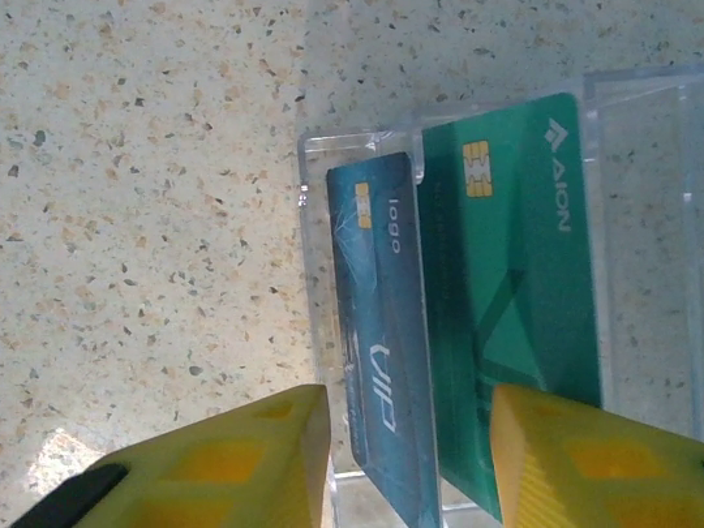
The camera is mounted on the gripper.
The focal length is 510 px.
Operator: The thin credit card at pixel (502, 188): left or right of the hand?
Robot: Right for the thin credit card at pixel (502, 188).
Operator: Compute the displacement from the fingertips to the blue credit card at pixel (372, 205) in the end-effector frame. Use cm.
Robot: Move 0.8 centimeters left, 2.4 centimeters up and 3.7 centimeters forward.
Operator: How far to go forward till I'm level with the thin credit card at pixel (502, 188)? Use cm.
Robot: The thin credit card at pixel (502, 188) is 2.3 centimeters ahead.
